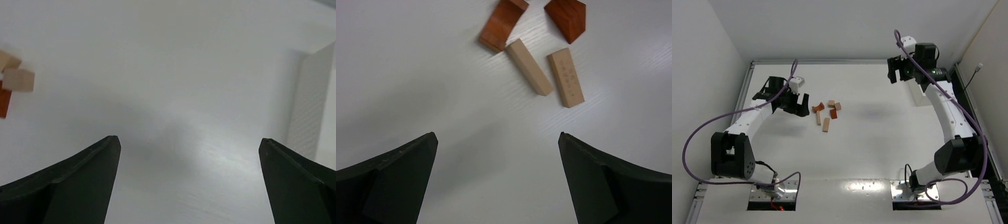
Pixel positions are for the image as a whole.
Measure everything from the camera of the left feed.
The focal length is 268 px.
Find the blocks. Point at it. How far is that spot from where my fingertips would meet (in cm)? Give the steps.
Where the fingertips would meet: at (187, 144), depth ≈ 14.9 cm
Blocks: at (7, 78), depth ≈ 38.4 cm
Forward = object depth − fingertip depth = 38.4 − 14.9 = 23.5 cm
Right of the fingertips ≈ -26.6 cm
Down from the fingertips ≈ -6.0 cm
Total distance = √(forward² + right² + down²) = √(23.5² + (-26.6)² + (-6.0)²) = 36.0 cm
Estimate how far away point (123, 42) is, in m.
0.431
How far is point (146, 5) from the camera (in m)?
0.440
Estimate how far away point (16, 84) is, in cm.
38.5
